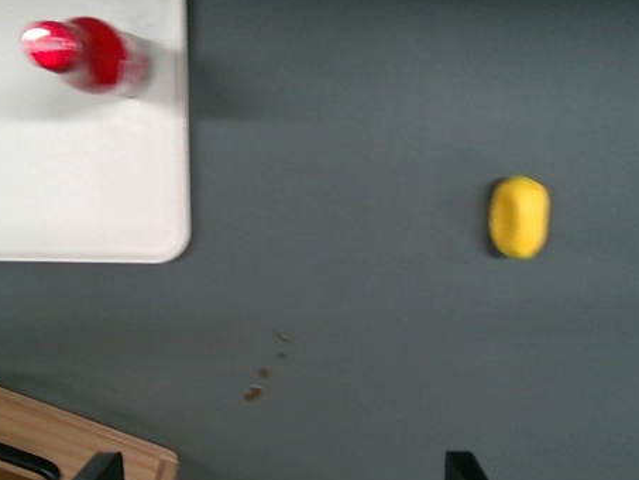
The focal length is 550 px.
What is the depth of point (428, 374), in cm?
61.2
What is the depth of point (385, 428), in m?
0.627
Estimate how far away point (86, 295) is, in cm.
54.5
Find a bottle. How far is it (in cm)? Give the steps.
Pixel: (100, 60)
Opposite edges: (71, 84), (102, 22)
Apparent size = sqrt((102 - 71)**2 + (84 - 22)**2) = 69 px
True size ~ 4.7 cm
Depth = focal length * true size / apparent size = 550 * 4.7 / 69 = 37.5 cm
